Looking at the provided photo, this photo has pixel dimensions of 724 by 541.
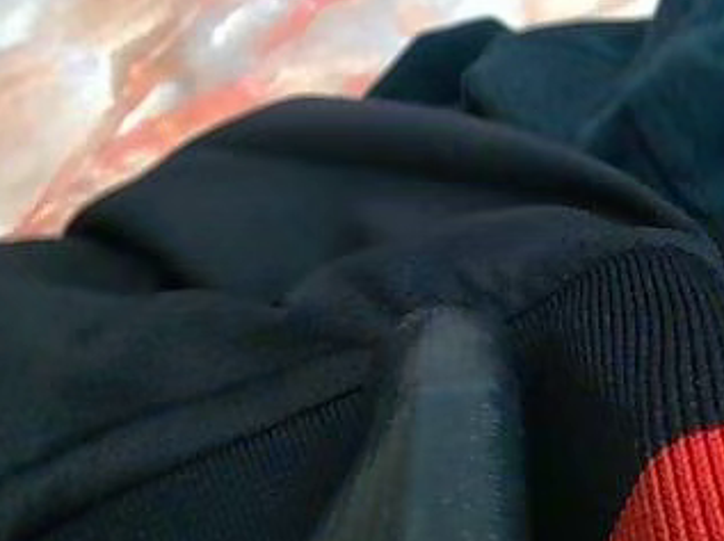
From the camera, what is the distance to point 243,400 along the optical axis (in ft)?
0.35

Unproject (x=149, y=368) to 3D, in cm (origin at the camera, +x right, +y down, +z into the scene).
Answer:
(-2.5, 1.2, 11.4)

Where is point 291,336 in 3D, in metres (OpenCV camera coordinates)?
(-0.008, 0.008, 0.112)

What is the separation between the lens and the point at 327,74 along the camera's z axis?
0.29 m

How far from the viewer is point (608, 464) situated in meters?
0.07

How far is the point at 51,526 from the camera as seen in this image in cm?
10.5

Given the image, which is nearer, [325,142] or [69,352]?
[69,352]

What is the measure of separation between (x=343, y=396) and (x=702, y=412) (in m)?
0.05

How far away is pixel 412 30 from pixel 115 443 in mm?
219

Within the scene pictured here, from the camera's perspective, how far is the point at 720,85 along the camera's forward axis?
5.01 inches

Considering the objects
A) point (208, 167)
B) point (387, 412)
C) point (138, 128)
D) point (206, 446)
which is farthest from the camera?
point (138, 128)

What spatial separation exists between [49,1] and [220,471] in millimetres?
310

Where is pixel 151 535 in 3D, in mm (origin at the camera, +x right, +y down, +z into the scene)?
(-22, 28, 102)

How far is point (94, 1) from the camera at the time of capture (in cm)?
36.1

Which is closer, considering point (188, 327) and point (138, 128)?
point (188, 327)

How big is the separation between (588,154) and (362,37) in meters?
0.18

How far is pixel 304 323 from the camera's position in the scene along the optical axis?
112 mm

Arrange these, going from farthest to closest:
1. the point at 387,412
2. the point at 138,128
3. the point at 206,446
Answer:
the point at 138,128 → the point at 206,446 → the point at 387,412

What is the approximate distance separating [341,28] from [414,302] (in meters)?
0.22

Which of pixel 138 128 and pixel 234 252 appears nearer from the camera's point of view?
pixel 234 252

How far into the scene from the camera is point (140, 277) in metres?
0.16

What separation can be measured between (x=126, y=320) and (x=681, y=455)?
0.268ft

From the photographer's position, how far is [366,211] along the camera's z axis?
0.481ft
